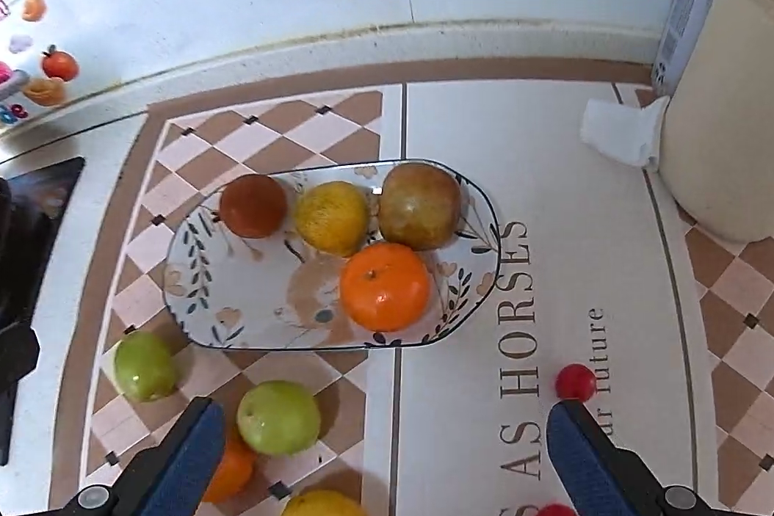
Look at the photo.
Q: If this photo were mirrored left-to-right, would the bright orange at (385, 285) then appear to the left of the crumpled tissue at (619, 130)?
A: No.
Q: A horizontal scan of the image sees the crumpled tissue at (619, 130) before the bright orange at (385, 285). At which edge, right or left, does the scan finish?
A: Left.
